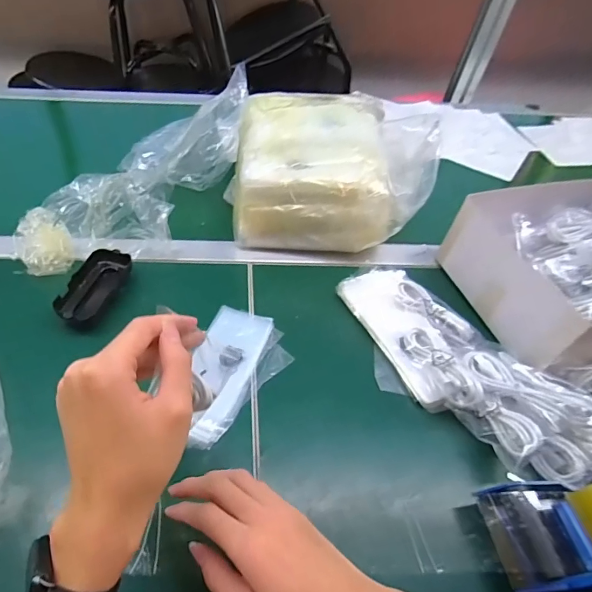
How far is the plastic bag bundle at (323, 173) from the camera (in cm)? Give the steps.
Opposite edges: (234, 170), (438, 170)
Physical span ≈ 27.6 cm
Apparent span = 438 - 234 = 204 px
Focal length ≈ 430 px
Distance = focal length · physical span / apparent span = 430 · 27.6 / 204 = 58.2 cm
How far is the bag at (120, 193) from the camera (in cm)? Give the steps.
Opposite edges: (15, 255), (246, 96)
Physical span ≈ 37.7 cm
Apparent span = √((246 - 15)² + (255 - 96)²) = 280 px
Distance = focal length · physical span / apparent span = 430 · 37.7 / 280 = 57.9 cm
